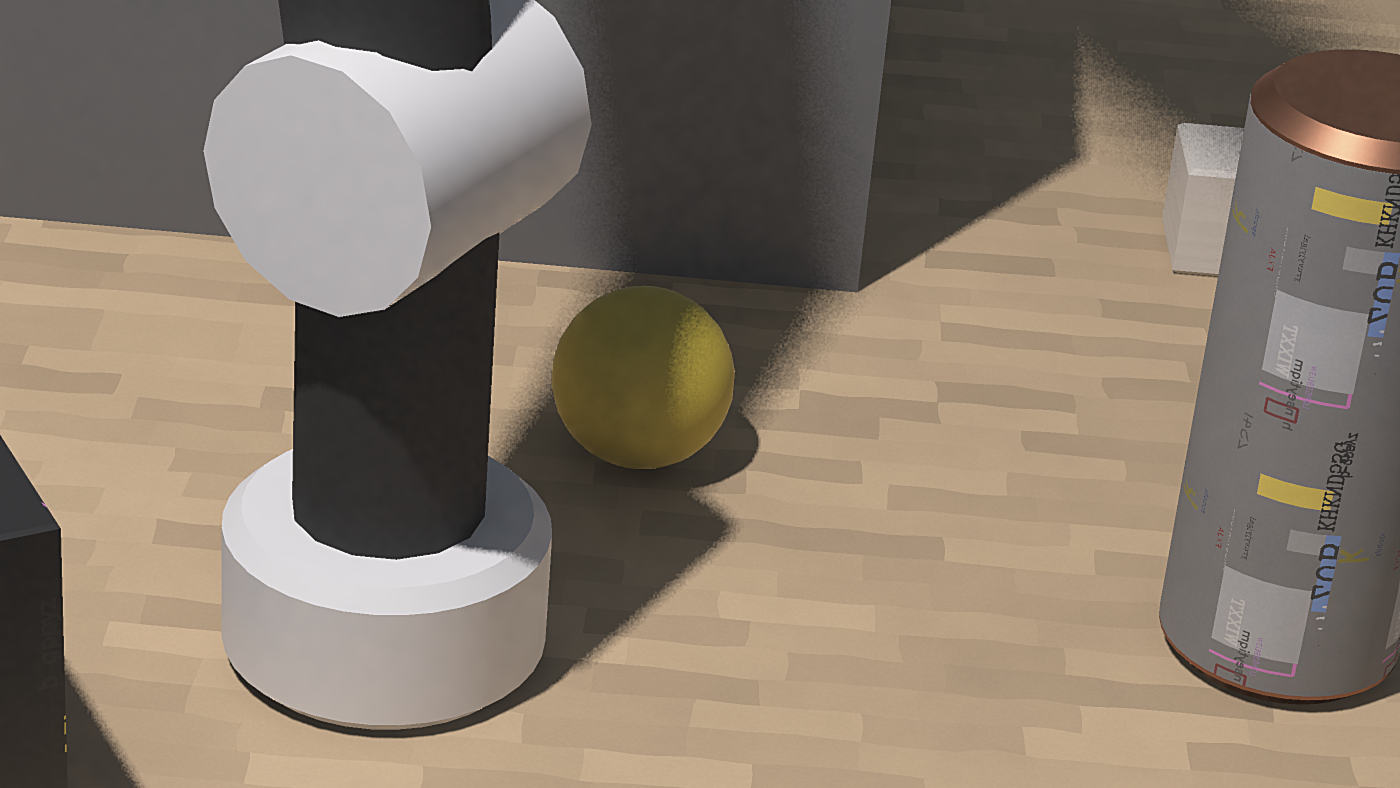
[request] Could you estimate how far the can at <1300, 400> is from the camera?
[reply] Estimated at 65.5 cm.
[request] Let me know the depth of the ball at <643, 377>.
[reply] Somewhere near 73.1 cm.
[request] How much larger is the depth of the spot at pixel <78, 87> than that of the spot at pixel <839, 684>?
[reply] Approximately 13.7 cm.
[request] What distance separates the spot at pixel <648, 26> from the camera?
[reply] 80.9 cm or so.
[request] Compute the norm of the vector from the spot at pixel <648, 26> to the spot at pixel <502, 255>.
[reply] approx 7.6 cm
[request] How much farther than the spot at pixel <277, 614> is the spot at pixel <1105, 354> from the camera?
[reply] Something like 17.6 cm.
